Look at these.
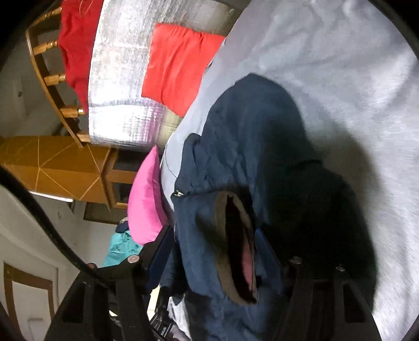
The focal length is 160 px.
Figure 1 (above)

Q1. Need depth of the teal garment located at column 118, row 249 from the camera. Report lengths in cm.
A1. 91.4 cm

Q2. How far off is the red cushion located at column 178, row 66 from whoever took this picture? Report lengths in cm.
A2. 50.3 cm

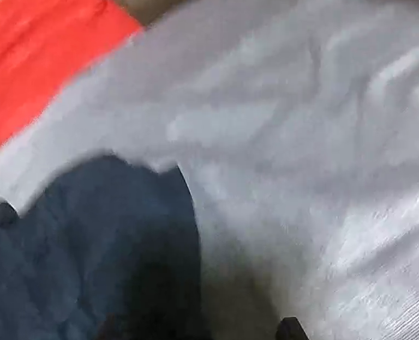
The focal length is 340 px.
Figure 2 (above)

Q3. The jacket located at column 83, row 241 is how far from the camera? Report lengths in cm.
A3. 20.6 cm

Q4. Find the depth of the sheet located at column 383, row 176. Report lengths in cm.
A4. 16.6 cm

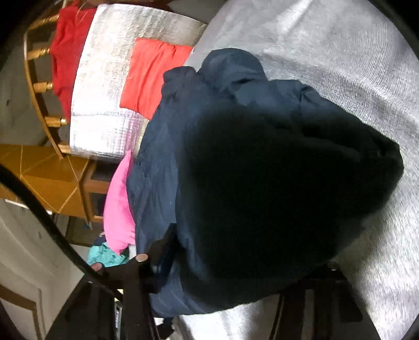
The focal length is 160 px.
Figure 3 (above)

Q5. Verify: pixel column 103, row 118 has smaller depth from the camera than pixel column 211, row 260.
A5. No

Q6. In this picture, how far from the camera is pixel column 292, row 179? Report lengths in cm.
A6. 6.3 cm

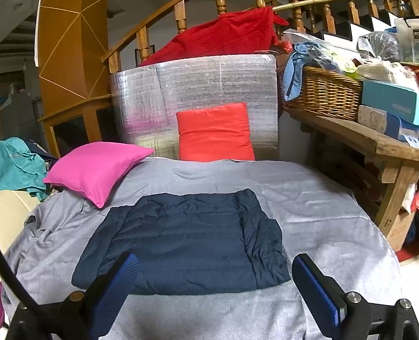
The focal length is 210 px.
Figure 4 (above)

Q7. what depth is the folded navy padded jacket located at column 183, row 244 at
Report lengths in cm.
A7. 42.6 cm

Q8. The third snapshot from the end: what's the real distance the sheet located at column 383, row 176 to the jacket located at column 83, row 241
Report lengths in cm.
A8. 18.7 cm

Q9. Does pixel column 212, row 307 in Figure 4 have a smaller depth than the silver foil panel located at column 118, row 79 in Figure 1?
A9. Yes

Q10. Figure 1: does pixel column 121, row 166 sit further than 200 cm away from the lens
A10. No

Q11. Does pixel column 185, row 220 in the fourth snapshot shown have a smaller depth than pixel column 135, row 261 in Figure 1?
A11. No

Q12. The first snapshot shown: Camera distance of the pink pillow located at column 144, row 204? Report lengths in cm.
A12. 58.3 cm

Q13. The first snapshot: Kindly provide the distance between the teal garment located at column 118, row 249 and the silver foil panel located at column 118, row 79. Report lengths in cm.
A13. 105.5 cm

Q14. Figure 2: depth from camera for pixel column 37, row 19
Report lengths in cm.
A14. 57.2 cm

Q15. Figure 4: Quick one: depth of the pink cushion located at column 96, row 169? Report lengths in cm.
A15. 72.8 cm

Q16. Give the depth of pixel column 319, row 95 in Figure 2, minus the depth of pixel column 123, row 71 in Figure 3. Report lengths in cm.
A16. -36.4 cm

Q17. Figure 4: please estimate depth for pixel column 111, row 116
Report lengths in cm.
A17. 121.0 cm

